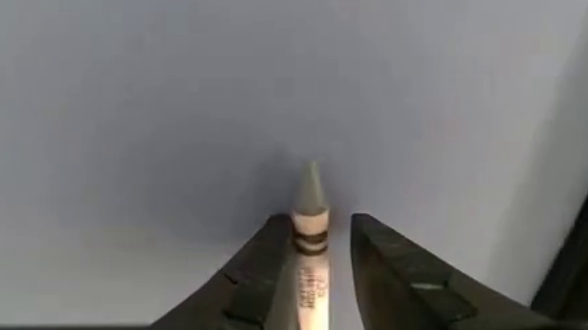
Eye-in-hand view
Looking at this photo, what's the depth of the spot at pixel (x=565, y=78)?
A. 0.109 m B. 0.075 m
A
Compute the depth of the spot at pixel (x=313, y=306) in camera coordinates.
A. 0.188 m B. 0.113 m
B
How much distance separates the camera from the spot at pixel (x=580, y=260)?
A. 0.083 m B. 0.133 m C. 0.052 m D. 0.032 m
B
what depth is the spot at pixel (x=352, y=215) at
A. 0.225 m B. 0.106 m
B
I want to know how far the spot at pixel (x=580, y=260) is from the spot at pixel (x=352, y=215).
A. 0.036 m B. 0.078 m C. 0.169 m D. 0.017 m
B
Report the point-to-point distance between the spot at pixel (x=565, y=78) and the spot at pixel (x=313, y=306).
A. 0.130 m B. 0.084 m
B
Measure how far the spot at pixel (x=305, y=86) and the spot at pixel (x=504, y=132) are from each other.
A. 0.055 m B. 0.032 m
A
